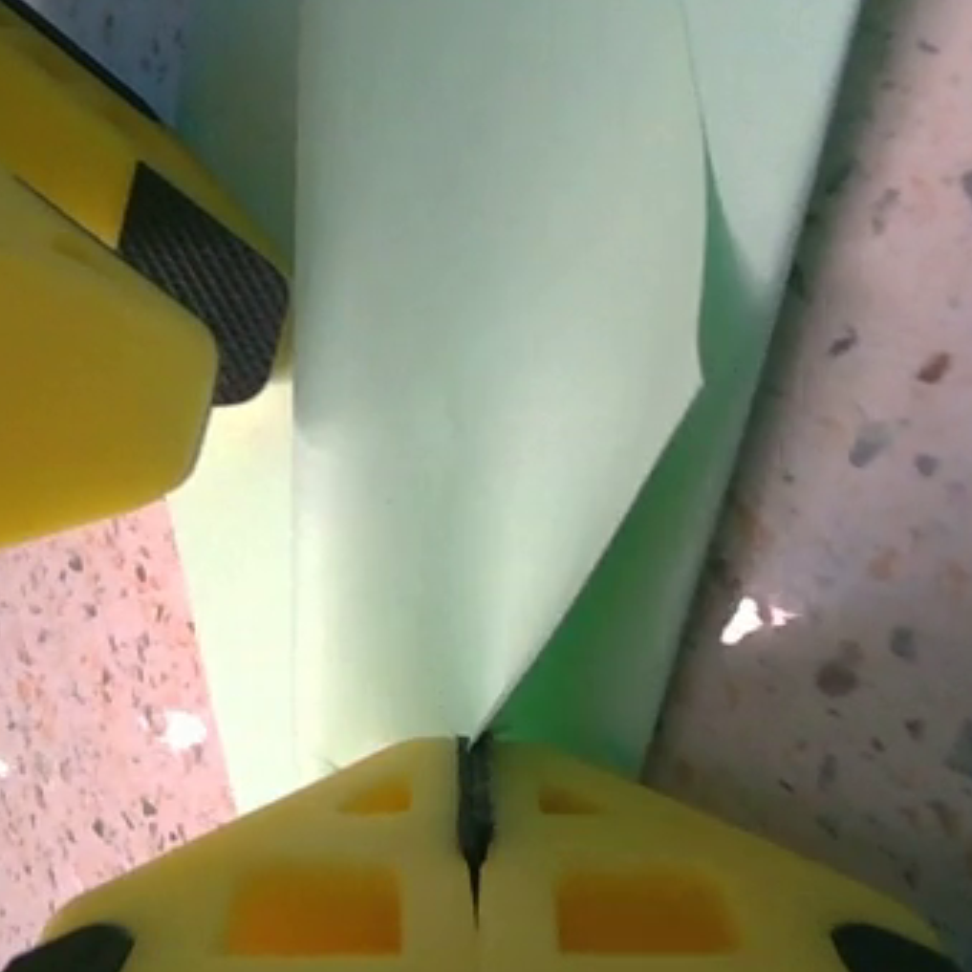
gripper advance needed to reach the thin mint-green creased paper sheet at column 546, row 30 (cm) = 2.6
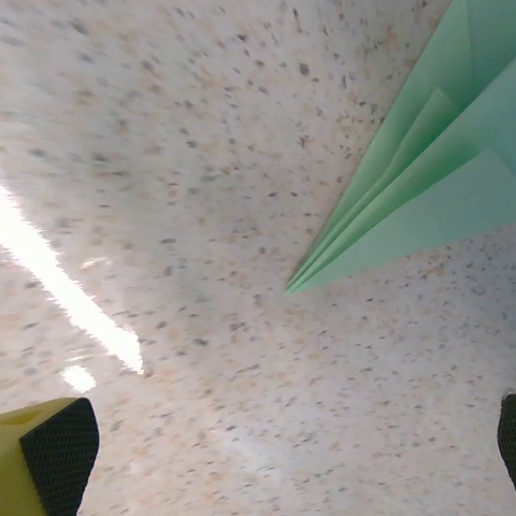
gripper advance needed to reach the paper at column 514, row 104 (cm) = 8.5
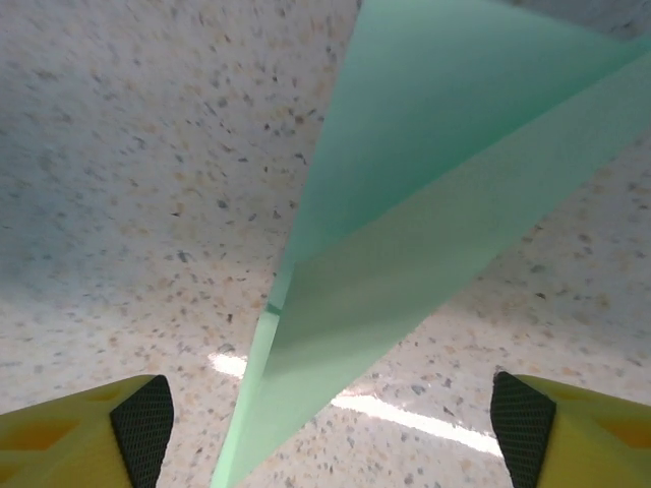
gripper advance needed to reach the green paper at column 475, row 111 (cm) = 5.6
